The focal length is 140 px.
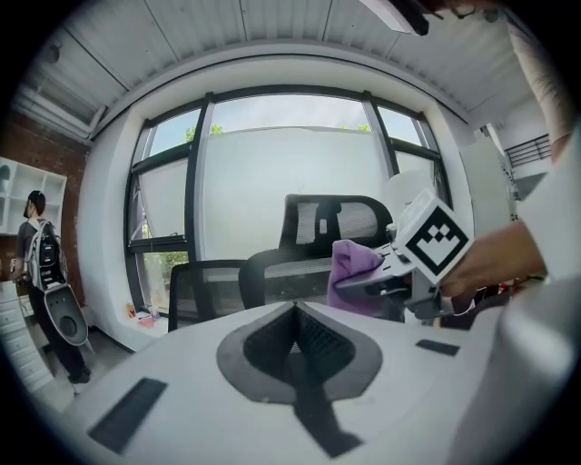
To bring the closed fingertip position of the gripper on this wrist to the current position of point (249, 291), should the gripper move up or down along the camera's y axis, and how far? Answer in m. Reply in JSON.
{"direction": "down", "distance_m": 0.074}

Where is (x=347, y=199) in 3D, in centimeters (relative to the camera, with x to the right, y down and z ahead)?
(17.5, -10.4, 40.8)

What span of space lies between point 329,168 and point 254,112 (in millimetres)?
921

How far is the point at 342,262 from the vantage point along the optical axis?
198 millimetres

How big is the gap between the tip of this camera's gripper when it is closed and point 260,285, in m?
0.204

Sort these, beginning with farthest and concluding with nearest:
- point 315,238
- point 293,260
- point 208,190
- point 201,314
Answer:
point 208,190 → point 201,314 → point 315,238 → point 293,260

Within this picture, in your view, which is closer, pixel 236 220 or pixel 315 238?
pixel 315 238

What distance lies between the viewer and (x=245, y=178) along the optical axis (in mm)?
1034

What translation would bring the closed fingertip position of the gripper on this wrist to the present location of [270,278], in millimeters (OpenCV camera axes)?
(-56, 54, 197)

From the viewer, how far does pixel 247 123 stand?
1046 mm

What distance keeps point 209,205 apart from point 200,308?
0.803m

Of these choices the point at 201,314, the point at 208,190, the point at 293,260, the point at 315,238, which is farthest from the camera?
the point at 208,190

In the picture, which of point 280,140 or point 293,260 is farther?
point 280,140

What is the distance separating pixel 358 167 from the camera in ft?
3.489

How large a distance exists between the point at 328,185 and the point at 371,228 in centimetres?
76.1

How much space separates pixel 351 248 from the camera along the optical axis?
0.197 meters

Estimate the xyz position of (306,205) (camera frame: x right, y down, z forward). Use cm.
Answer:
(4.1, -7.4, 37.8)

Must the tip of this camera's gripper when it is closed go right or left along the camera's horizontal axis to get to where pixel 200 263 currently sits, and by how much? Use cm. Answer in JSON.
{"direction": "left", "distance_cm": 45.4}

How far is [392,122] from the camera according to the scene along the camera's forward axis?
3.654ft

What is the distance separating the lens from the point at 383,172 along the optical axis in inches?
42.13

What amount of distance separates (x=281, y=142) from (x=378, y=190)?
93.6cm

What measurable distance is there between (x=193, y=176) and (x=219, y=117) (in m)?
0.725

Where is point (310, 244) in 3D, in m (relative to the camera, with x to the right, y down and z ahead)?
(0.049, 0.033, 0.359)

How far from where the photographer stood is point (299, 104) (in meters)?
1.067

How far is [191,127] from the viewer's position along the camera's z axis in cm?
105.1

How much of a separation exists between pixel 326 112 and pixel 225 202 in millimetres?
1288

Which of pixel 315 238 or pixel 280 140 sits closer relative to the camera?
pixel 315 238
